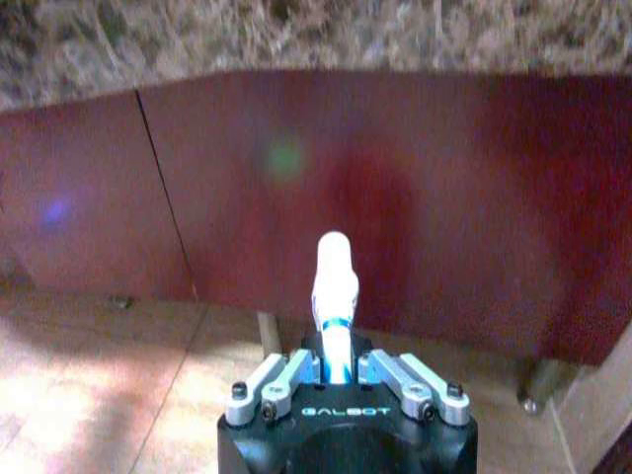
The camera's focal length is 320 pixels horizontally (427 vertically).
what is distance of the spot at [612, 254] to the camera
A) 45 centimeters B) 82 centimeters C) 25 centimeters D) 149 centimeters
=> A
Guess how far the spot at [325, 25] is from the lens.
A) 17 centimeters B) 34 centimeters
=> B
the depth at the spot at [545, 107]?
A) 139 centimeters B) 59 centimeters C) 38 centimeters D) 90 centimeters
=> C
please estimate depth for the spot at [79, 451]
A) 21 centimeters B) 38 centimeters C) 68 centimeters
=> C
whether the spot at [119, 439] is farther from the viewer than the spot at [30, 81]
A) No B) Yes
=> B
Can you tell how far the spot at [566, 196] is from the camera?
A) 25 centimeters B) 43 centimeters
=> B
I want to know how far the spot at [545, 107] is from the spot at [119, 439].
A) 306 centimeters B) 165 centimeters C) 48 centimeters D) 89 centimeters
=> D
